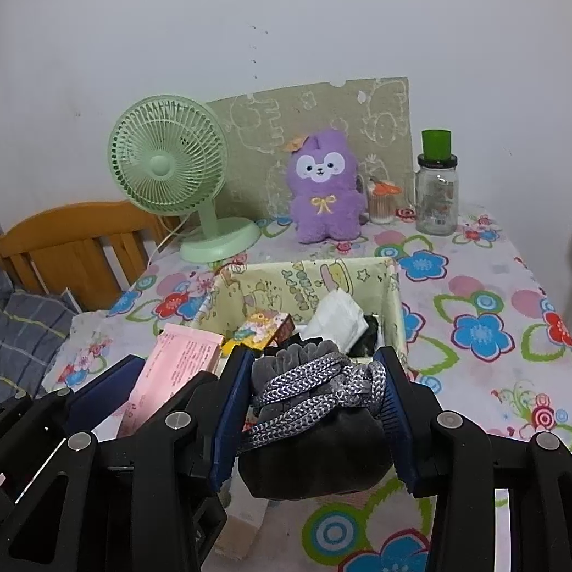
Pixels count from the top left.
[INFO] the purple plush toy range from camera: 23 inches
[INFO] the purple plush toy real width: 5 inches
